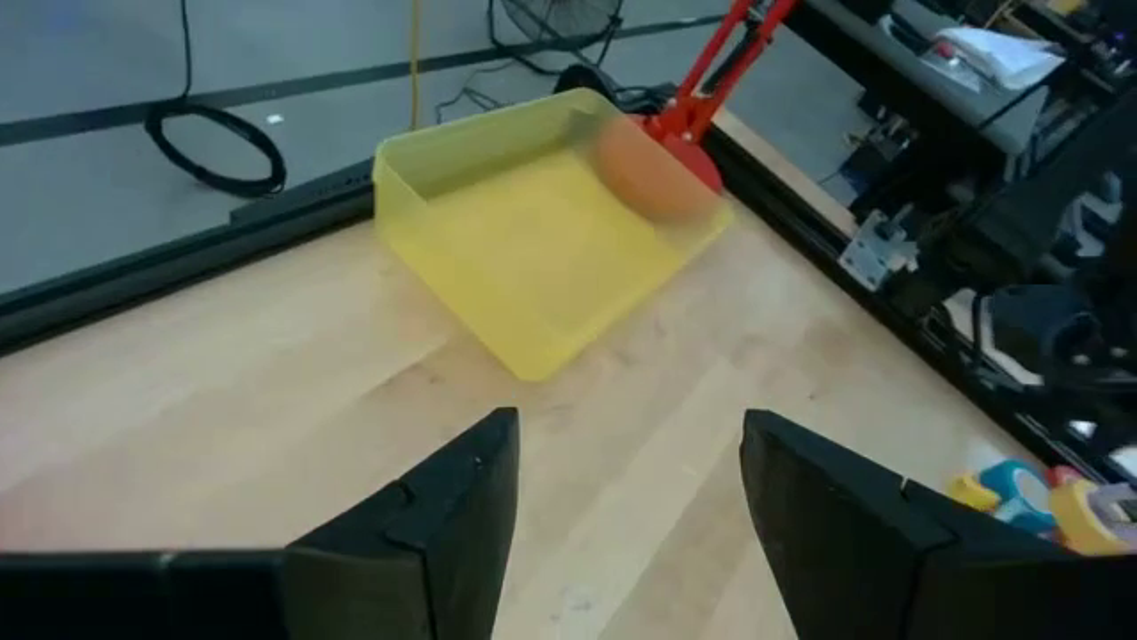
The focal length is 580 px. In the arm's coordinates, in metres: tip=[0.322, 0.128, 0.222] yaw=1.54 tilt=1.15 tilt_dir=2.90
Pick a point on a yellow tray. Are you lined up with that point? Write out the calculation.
Yellow tray: at (532, 232)
Where the gripper would land if lowered vertically: below the picture
Offset right in the picture: about 0.044 m
Offset up in the picture: about 0.327 m
Picture right, in the arm's axes = (cos(yaw), sin(yaw)) = (cos(1.54), sin(1.54)) = (0.031, 1.000)
Picture up, in the arm's axes = (-sin(yaw), cos(yaw)) = (-1.000, 0.031)
Move = offset right * picture right + offset up * picture up = 0.044 * (0.031, 1.000) + 0.327 * (-1.000, 0.031) = (-0.326, 0.054) m
New position = tip + move = (0.322, 0.128) + (-0.326, 0.054) = (-0.004, 0.182) m
Distance to move = sqrt((-0.326)^2 + 0.054^2) = 0.330 m
Lined up (within 0.02 m)? 0.330 >= 0.02, so no
